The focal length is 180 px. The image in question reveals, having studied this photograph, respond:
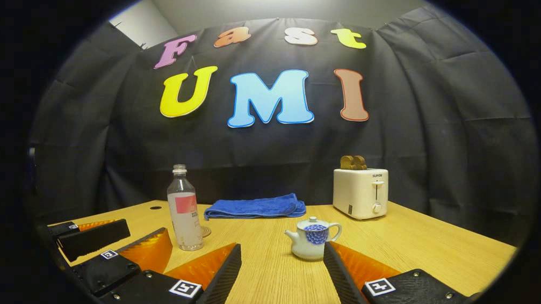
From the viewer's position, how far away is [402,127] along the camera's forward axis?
0.619 meters

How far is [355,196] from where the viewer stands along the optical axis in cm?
43.7

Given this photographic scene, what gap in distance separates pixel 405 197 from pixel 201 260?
31.93 inches

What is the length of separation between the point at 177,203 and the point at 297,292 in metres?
0.279

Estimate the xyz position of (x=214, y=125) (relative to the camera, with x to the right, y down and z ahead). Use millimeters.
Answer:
(-237, -130, 700)

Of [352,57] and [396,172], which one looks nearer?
[396,172]

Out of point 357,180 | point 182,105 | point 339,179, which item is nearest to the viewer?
point 357,180

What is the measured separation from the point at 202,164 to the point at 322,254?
608 millimetres

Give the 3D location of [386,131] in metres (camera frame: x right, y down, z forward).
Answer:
(0.532, -0.124, 0.668)

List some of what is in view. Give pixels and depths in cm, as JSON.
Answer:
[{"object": "table", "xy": [269, 291], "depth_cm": 16.4}]

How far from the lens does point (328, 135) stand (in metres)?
0.674

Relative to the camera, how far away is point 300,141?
675mm

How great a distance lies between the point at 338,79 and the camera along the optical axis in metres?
0.700

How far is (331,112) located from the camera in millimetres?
683

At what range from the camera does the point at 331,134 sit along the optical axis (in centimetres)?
67.4

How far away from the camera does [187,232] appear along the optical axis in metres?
0.286

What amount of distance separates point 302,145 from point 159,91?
79.5 centimetres

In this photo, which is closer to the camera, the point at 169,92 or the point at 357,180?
the point at 357,180
